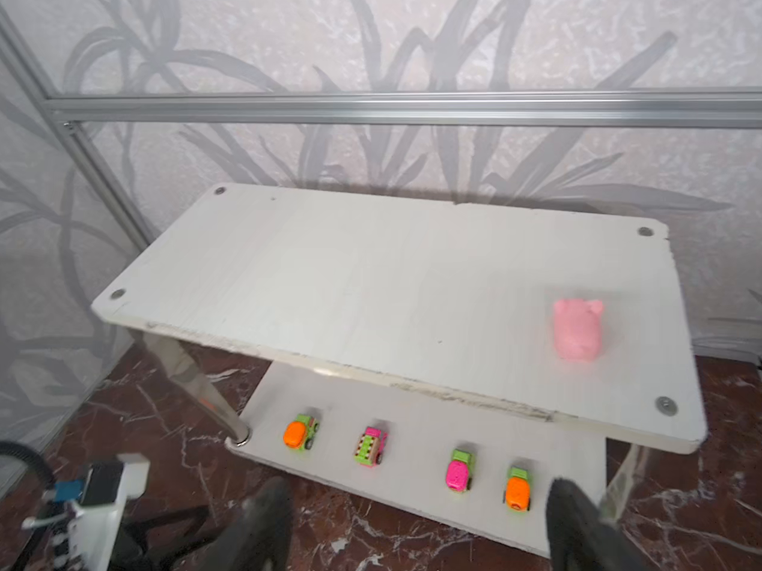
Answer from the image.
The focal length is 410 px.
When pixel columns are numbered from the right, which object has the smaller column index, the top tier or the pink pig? the pink pig
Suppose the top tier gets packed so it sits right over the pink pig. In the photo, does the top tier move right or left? right
